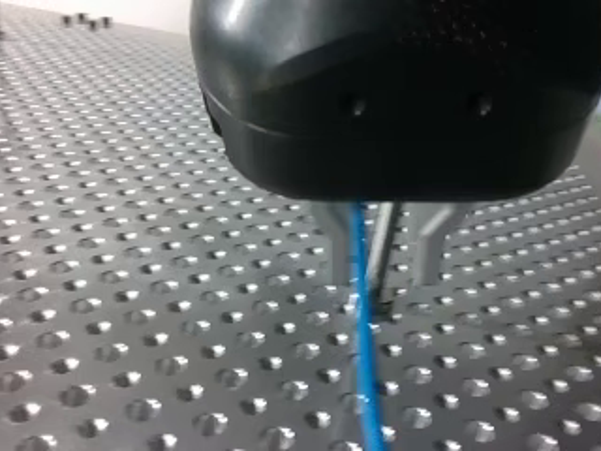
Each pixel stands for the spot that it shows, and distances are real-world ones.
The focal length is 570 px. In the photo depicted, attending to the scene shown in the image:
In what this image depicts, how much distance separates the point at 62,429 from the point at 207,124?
0.892 ft

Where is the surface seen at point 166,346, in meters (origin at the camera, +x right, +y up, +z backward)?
(-0.045, -0.041, -0.194)

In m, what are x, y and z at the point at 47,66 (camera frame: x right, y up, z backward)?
(-0.203, 0.127, -0.481)

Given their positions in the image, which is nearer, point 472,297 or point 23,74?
point 472,297

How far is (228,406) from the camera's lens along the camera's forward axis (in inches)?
6.78

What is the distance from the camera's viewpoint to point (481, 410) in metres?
0.182

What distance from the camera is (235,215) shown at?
285 mm

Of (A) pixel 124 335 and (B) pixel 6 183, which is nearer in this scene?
(A) pixel 124 335

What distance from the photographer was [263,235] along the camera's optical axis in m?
0.269

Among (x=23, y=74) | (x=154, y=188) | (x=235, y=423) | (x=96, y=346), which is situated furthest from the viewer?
(x=23, y=74)

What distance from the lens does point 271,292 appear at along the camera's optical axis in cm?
22.8

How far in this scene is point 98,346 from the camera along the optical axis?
0.625 ft

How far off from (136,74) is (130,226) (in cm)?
26.8

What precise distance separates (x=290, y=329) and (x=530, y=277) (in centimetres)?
12.4

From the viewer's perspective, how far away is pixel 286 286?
0.233 m

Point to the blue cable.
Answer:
(365, 357)

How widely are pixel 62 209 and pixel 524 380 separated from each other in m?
0.210

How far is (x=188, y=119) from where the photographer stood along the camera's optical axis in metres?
0.405
